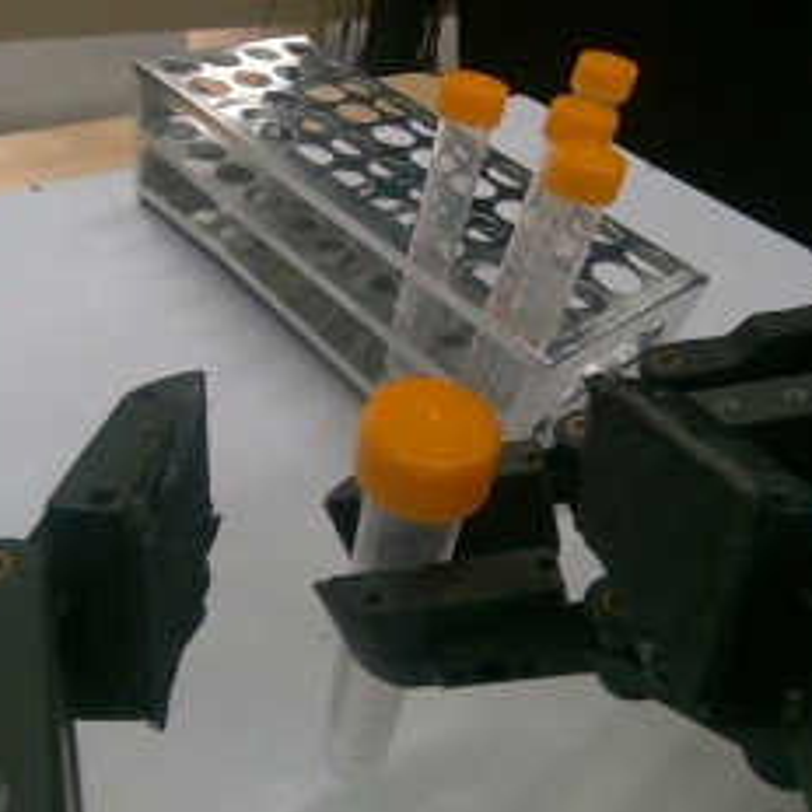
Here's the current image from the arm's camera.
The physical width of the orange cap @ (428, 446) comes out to 19 millimeters.
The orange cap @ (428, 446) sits 107 millimeters from the camera.
